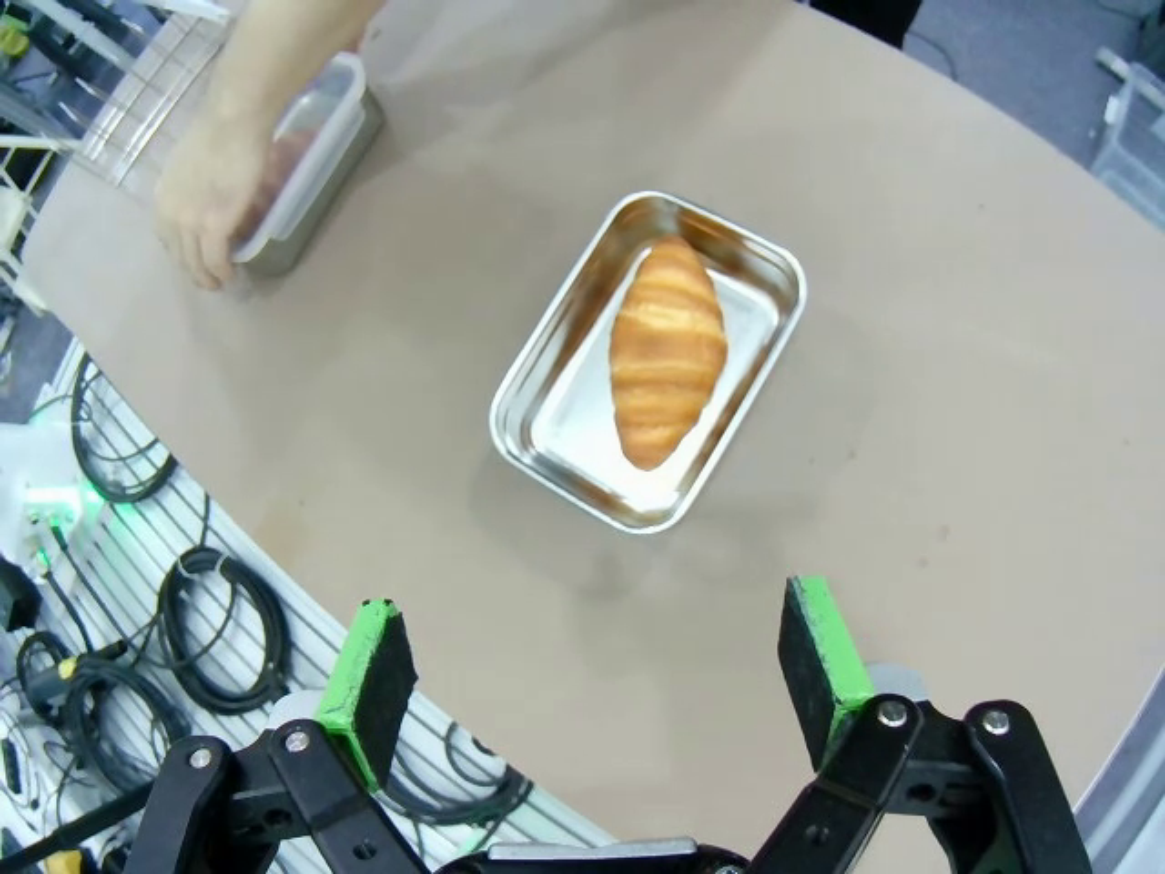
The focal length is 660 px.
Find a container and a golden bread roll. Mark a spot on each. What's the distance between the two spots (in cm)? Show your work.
Container: at (552, 414), depth ~ 43.0 cm
Golden bread roll: at (668, 346), depth ~ 37.2 cm
Gap in the image plane ~ 7.8 cm
Depth gap = 43.0 - 37.2 = 5.8 cm
Distance = sqrt(gap in the image plane**2 + depth gap**2) = sqrt(7.8**2 + 5.8**2) = 9.7 cm
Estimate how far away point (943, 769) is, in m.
0.083
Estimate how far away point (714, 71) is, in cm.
43.6
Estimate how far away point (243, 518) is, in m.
0.472
